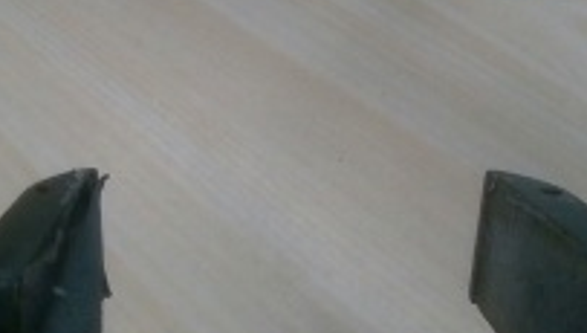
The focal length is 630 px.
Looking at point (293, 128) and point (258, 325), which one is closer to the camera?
point (258, 325)

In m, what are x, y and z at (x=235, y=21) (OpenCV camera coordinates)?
(-0.020, -0.048, 0.208)

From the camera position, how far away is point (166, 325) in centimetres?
15.2

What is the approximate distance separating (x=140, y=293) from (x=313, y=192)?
0.052m

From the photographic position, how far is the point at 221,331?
0.493ft

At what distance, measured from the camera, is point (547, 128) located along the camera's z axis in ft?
0.577

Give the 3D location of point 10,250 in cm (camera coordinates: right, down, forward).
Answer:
(-3.3, 1.0, 7.0)

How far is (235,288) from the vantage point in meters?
0.156

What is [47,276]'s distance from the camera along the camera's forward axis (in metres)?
0.072

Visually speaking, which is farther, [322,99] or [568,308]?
[322,99]

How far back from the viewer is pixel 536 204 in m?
0.089

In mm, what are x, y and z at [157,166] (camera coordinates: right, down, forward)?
(-39, 0, 178)

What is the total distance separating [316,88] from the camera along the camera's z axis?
189 millimetres

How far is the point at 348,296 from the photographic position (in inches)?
6.03

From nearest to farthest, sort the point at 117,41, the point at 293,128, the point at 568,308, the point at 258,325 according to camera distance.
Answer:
the point at 568,308
the point at 258,325
the point at 293,128
the point at 117,41

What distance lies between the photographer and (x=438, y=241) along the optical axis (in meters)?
0.160

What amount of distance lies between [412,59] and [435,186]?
45 mm

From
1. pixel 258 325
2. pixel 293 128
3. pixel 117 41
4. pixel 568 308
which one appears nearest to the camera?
pixel 568 308

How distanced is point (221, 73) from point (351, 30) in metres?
0.043

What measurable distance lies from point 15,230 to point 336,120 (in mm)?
118

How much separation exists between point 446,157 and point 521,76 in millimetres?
36

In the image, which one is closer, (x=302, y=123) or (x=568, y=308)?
(x=568, y=308)
